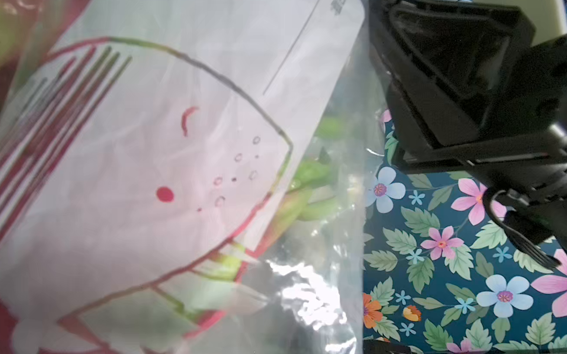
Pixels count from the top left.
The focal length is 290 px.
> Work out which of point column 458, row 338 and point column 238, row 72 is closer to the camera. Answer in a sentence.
Point column 458, row 338 and point column 238, row 72 differ in depth, and the closer of them is point column 238, row 72.
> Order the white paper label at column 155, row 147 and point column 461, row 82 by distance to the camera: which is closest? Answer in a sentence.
Of the white paper label at column 155, row 147 and point column 461, row 82, the shallower in depth is the white paper label at column 155, row 147.
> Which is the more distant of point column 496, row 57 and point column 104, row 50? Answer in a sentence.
Depth comparison of point column 496, row 57 and point column 104, row 50: the farther is point column 496, row 57.
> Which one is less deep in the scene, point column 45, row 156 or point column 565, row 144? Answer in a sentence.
Of point column 45, row 156 and point column 565, row 144, the camera is closer to point column 45, row 156.
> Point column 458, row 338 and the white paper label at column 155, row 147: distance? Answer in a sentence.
The actual distance between point column 458, row 338 and the white paper label at column 155, row 147 is close to 76.8 cm.
